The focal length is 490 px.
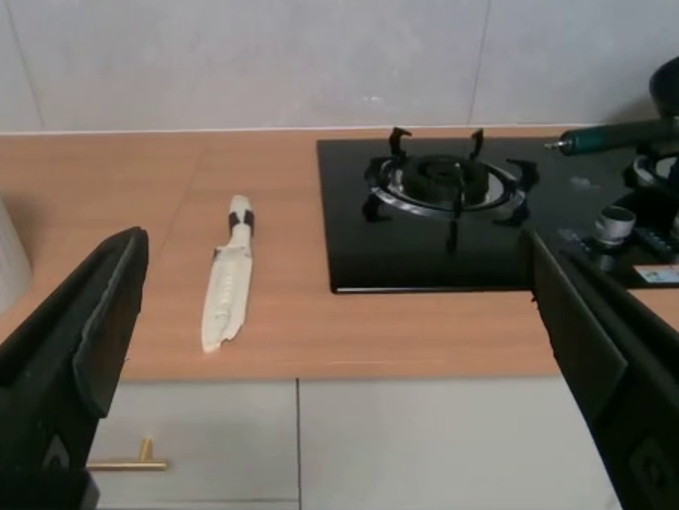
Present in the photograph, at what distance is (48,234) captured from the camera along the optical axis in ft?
1.82

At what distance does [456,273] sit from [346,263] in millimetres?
115

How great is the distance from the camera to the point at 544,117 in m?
0.96

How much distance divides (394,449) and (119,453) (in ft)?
0.99

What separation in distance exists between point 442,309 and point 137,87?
2.251ft

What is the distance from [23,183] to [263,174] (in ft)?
1.12

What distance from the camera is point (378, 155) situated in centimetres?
77.0

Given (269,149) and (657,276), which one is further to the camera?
(269,149)

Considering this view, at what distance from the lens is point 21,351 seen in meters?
0.08

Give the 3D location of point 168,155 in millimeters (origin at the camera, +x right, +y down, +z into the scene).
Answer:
(-270, -157, 755)

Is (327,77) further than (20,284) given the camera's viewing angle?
Yes

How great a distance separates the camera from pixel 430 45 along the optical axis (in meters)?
0.86

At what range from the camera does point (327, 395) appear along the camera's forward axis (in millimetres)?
476

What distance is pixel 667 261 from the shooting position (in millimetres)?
579

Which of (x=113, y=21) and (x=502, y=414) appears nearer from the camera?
(x=502, y=414)

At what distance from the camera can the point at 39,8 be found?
757mm

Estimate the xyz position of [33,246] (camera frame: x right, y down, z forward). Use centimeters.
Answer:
(-35.2, -0.9, 53.6)

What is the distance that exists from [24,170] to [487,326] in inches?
26.45

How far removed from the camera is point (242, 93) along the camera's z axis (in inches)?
34.43

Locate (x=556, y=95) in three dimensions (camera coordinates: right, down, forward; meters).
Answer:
(0.400, -0.296, 0.939)

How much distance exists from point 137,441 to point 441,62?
0.77 meters
